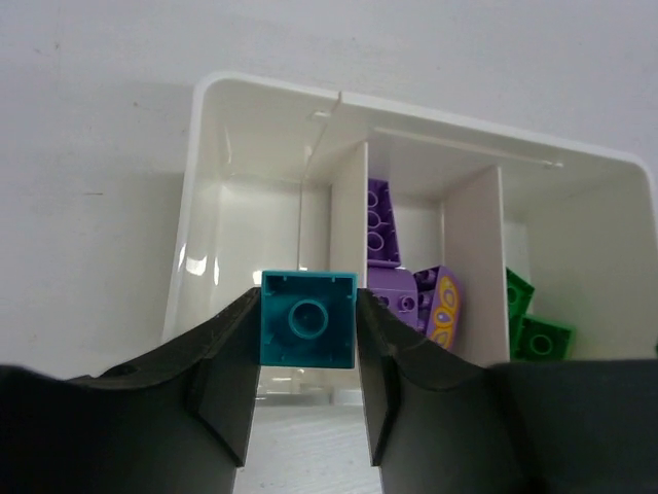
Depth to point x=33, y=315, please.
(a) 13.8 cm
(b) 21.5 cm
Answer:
(b)
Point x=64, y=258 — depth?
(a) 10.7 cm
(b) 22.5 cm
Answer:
(b)
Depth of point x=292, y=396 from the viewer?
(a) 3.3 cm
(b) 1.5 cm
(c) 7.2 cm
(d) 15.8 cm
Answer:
(d)
